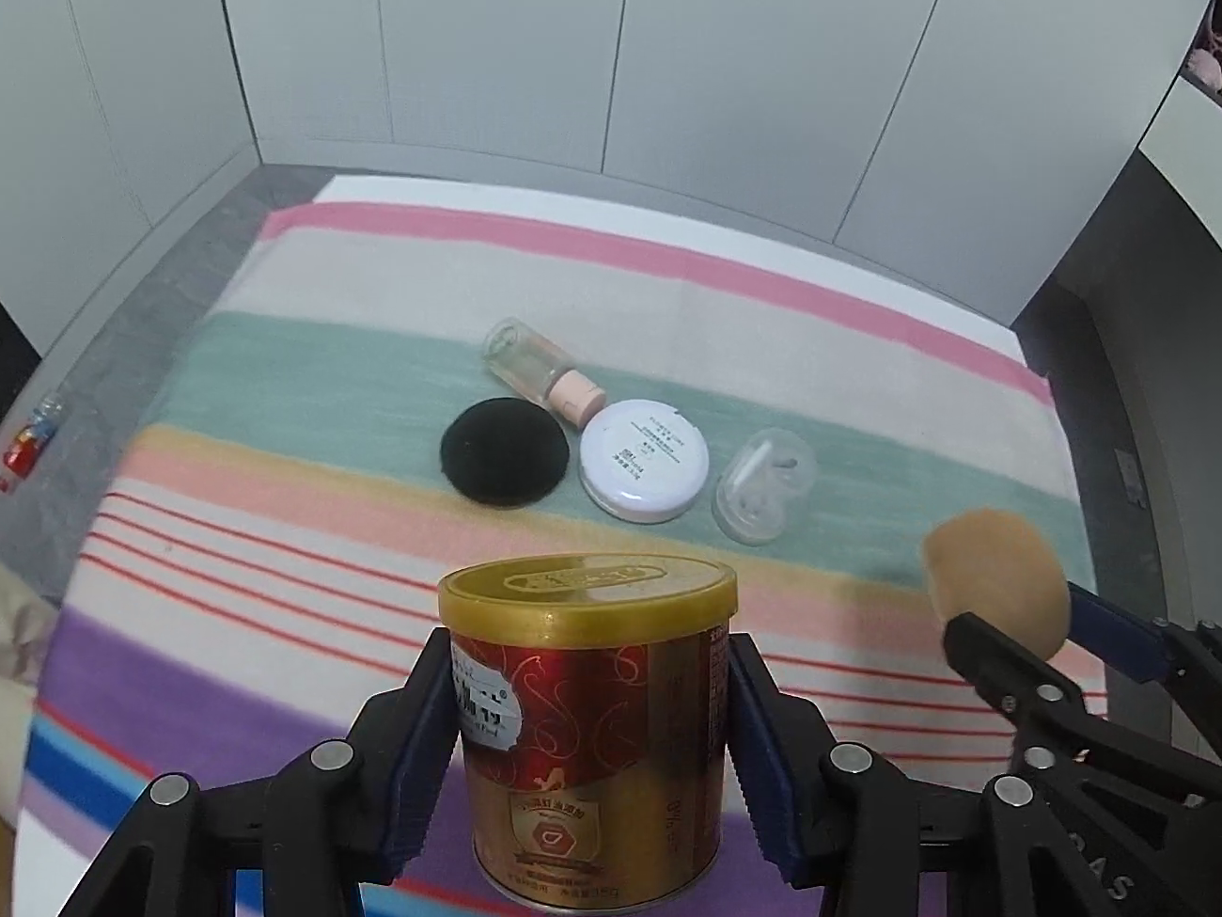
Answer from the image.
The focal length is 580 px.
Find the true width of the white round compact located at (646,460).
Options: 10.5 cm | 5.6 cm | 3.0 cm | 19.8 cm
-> 5.6 cm
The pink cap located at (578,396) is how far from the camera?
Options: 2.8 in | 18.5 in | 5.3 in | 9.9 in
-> 9.9 in
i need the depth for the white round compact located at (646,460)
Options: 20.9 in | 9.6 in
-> 9.6 in
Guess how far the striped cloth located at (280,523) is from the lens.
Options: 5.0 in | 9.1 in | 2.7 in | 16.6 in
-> 9.1 in
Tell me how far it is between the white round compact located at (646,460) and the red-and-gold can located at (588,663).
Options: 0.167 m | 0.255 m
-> 0.167 m
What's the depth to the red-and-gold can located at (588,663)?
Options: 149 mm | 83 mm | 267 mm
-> 83 mm
